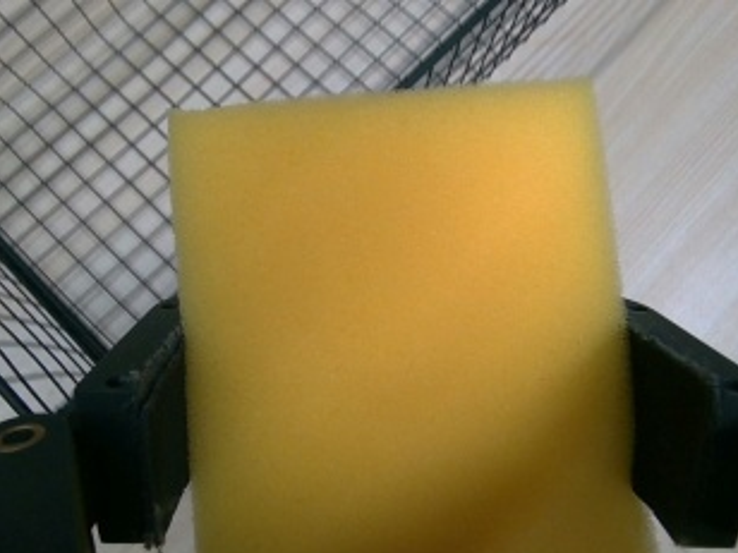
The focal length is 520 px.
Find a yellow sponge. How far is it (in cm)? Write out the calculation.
Pixel: (410, 434)
Endpoints: (188, 355), (621, 326)
Apparent size = √((621 - 188)² + (355 - 326)²) = 434 px
Actual size ≈ 6.3 cm
Depth = focal length × actual size / apparent size = 520 × 6.3 / 434 = 7.5 cm
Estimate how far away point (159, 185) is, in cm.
22.6
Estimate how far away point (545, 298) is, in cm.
7.2
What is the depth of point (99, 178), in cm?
22.7
